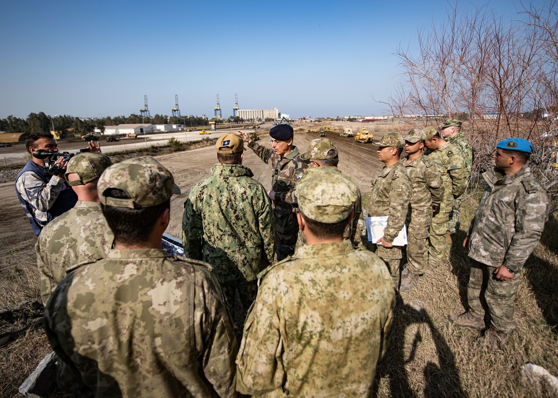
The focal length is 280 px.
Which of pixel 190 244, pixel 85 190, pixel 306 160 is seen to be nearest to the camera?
pixel 85 190

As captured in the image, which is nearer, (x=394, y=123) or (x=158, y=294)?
(x=158, y=294)

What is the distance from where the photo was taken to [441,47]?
737 centimetres

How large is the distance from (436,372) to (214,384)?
7.91 feet

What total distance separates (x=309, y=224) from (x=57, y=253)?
183 centimetres

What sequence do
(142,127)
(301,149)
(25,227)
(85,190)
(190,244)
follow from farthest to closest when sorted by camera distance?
(142,127)
(301,149)
(25,227)
(190,244)
(85,190)

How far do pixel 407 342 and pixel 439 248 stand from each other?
239 cm

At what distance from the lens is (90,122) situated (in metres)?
70.5

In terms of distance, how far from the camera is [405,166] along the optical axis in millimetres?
4094

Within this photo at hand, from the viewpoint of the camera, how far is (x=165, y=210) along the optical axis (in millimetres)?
1449

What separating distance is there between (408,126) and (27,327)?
9.50m

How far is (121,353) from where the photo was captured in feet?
4.15

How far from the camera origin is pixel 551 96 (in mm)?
6055

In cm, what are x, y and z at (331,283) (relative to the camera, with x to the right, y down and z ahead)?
(26, 42, 135)

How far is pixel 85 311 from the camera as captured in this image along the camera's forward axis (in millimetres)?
1237

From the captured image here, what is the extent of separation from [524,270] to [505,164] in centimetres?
254

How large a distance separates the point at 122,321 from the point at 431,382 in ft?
9.33

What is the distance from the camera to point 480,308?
131 inches

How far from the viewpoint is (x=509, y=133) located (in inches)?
270

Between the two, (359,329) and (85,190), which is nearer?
(359,329)

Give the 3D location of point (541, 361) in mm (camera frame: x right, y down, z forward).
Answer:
(2636, 1633, 2764)

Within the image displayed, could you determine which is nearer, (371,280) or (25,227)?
(371,280)

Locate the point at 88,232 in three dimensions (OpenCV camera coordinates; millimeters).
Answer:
(-1390, 246, 2008)
